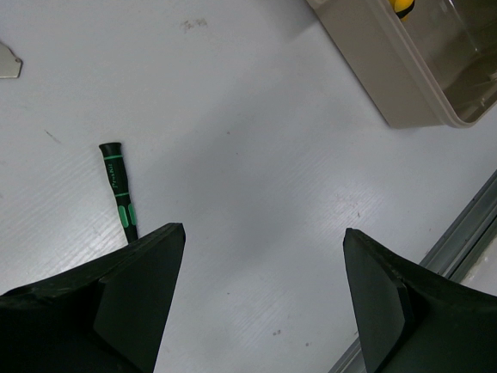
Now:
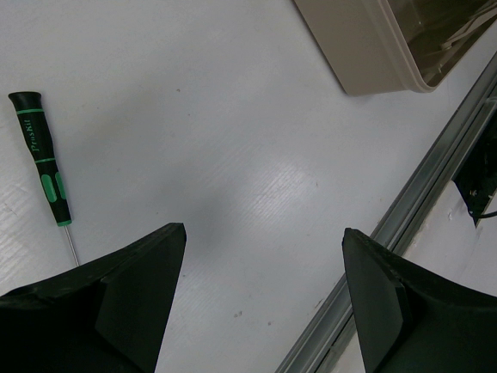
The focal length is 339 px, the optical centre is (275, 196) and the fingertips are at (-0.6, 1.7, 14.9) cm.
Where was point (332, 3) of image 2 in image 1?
[368, 49]
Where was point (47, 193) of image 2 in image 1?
[122, 220]
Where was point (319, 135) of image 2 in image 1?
[361, 167]
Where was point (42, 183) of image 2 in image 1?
[119, 212]
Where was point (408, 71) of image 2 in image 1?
[441, 108]
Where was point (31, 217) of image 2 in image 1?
[110, 238]
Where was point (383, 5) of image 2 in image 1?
[412, 51]
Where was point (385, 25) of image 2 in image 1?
[416, 68]
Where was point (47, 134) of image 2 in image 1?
[124, 174]
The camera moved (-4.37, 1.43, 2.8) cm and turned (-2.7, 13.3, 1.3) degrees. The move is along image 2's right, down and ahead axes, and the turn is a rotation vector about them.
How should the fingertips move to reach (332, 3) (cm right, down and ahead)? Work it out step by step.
Same point in image 1: (368, 49)
Lens distortion: small
Without the rotation = (368, 49) rotated by (2.7, -13.3, -1.3) degrees = (285, 34)
Disparity in x = 285 - 332 = -47 px
Pixels from centre = 285 - 275 = 10 px
Depth = (focal length · move right - pixels from centre · move ahead) / disparity = (339 · (-4.37) - 10 · 2.8) / (-47) = (-1481.43 - 28) / (-47) = -1509.43 / (-47) = 32.1 cm
Right of the camera ≈ 5.5 cm
Down from the camera ≈ -18.5 cm
Offset = (right, down, depth) - fingertips = (5.5, -18.5, 32.1) - (-0.6, 1.7, 14.9) = (6.1, -20.2, 17.2) cm
If I closed now, would that point be between the fingertips? no
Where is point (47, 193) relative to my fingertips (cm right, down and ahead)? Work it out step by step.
Same point in image 1: (122, 220)
Lens distortion: small
Without the rotation = (122, 220) rotated by (2.7, -13.3, -1.3) degrees = (15, 211)
Disparity in x = 15 - 47 = -32 px
Pixels from centre = 15 - 275 = -260 px
Depth = (focal length · move right - pixels from centre · move ahead) / disparity = (339 · (-4.37) - (-260) · 2.8) / (-32) = (-1481.43 - (-728)) / (-32) = -753.43 / (-32) = 23.5 cm
Right of the camera ≈ -16.0 cm
Down from the camera ≈ -0.2 cm
Offset = (right, down, depth) - fingertips = (-16.0, -0.2, 23.5) - (-0.6, 1.7, 14.9) = (-15.4, -1.9, 8.6) cm
If I closed now, would that point be between the fingertips? no
